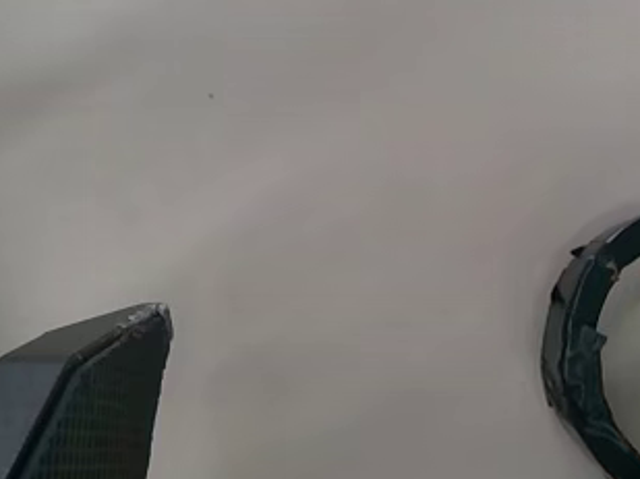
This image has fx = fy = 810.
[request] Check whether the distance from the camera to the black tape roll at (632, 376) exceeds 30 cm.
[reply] nope
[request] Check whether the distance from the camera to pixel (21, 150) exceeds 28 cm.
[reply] nope
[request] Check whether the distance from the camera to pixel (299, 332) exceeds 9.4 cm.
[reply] yep
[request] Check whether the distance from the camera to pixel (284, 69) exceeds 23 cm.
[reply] nope
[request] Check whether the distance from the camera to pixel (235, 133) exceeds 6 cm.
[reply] yep
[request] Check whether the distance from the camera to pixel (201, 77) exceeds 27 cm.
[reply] nope
